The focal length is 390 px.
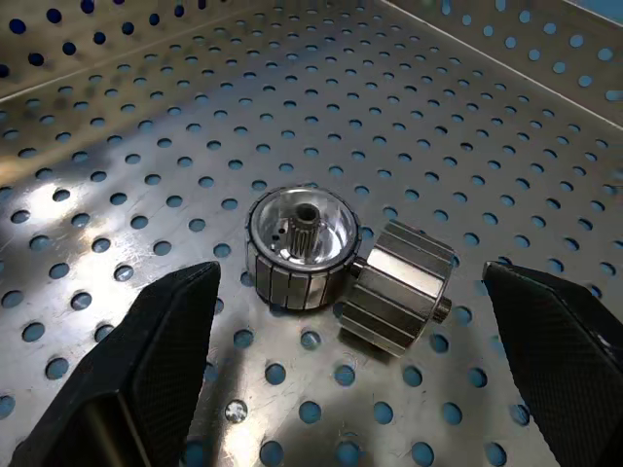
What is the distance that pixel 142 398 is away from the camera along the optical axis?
0.059m

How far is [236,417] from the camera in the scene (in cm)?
10.4

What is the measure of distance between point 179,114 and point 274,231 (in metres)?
0.093

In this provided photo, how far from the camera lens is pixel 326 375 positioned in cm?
11.2

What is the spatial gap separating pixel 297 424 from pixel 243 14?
0.730 feet

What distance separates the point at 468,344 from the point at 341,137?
0.328ft

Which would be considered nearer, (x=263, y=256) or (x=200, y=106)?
(x=263, y=256)

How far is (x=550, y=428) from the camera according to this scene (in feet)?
0.237

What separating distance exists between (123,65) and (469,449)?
0.215m

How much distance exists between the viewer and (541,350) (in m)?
0.076

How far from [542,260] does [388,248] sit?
7.9cm

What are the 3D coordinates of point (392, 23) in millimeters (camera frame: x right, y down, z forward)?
(53, -131, 232)

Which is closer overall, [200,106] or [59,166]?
[59,166]

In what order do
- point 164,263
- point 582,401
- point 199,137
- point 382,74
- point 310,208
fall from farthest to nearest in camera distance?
point 382,74 → point 199,137 → point 164,263 → point 310,208 → point 582,401

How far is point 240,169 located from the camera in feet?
0.505

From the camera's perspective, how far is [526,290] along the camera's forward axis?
3.27 inches

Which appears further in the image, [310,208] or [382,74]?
[382,74]

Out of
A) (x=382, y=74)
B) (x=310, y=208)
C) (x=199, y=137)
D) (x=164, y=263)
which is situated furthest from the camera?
(x=382, y=74)

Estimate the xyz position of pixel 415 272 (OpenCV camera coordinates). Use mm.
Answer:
(29, 10, 101)

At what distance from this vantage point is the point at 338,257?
0.105 metres

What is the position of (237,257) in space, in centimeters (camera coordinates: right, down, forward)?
(-2.4, 0.8, 13.2)

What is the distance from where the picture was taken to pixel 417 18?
0.239 metres

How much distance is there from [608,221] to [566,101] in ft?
0.269
